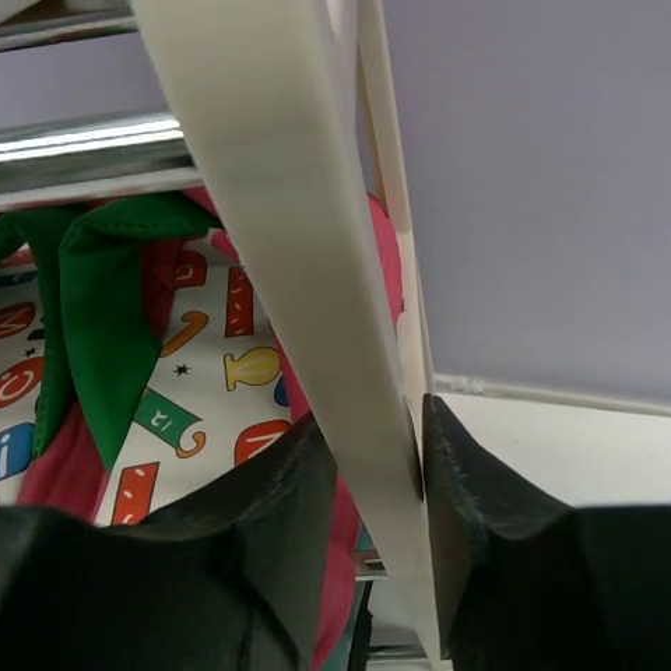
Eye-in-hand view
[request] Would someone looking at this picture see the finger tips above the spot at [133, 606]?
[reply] Yes.
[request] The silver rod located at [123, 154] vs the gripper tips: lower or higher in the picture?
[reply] The silver rod located at [123, 154] is higher in the picture.
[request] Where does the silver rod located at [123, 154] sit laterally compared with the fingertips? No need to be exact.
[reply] It's 3 cm to the left.
